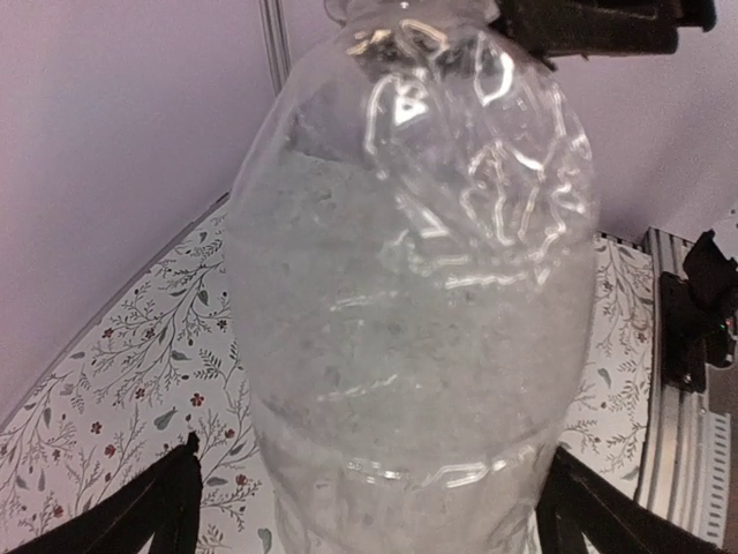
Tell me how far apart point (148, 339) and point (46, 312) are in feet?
0.554

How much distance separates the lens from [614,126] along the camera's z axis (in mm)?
492

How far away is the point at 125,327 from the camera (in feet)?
1.564

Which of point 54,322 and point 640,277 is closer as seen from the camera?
point 54,322

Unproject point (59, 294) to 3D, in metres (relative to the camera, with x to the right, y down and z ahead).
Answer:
(-0.435, 0.032, 0.442)

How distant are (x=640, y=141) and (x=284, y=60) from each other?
0.655 metres

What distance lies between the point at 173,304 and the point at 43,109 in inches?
12.61

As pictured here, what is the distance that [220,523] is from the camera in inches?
12.09

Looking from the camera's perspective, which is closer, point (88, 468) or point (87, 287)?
point (88, 468)

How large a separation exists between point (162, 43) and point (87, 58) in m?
0.127

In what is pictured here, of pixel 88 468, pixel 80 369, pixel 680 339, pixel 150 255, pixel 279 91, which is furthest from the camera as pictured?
pixel 279 91

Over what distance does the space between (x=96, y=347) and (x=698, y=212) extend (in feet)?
3.168

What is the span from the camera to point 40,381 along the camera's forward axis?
1.353ft

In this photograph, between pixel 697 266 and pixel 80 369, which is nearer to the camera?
pixel 697 266

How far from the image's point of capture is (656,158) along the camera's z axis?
1.599 feet

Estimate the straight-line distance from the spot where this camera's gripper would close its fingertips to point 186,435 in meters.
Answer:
0.362

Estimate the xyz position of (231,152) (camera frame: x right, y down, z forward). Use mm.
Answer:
(-250, -222, 681)

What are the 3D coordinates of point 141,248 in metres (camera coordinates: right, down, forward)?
(-0.362, -0.038, 0.564)

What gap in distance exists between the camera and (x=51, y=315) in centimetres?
43.6

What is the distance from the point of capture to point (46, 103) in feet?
1.127

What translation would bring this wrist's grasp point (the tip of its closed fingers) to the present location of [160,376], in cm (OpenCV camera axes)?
(-24.9, 7.5, 32.9)

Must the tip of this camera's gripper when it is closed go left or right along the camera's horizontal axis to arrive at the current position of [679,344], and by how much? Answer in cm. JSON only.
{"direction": "right", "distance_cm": 40.9}

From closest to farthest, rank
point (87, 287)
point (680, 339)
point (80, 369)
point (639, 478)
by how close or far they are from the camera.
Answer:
point (639, 478), point (680, 339), point (80, 369), point (87, 287)

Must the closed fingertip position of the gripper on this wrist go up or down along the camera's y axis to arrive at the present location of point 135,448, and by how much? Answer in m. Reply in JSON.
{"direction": "down", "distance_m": 0.144}

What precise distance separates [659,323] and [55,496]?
0.788 m

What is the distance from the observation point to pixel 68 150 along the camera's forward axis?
0.397 meters

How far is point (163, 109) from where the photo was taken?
513mm
